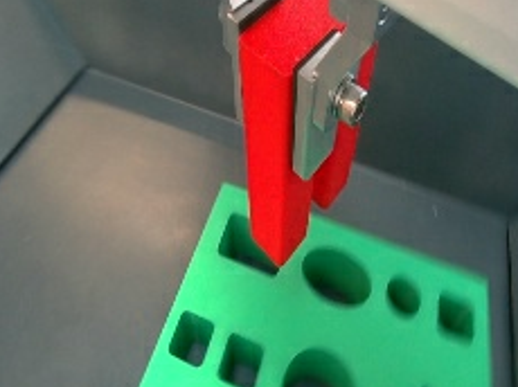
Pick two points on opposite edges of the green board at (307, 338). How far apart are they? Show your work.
Actual span ≈ 24.0 cm
Opposite edges: (161, 338), (487, 338)
Apparent span = 487 - 161 = 326 px
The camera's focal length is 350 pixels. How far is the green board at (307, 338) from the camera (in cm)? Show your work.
Distance from the camera = focal length · actual span / apparent span = 350 · 24.0 / 326 = 25.8 cm
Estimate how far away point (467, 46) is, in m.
0.07
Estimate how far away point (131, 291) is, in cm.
32.5
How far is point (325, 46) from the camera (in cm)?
12.0
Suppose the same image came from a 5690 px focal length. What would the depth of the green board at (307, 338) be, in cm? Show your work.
Distance from the camera = focal length · actual span / apparent span = 5690 · 24.0 / 326 = 418.9 cm
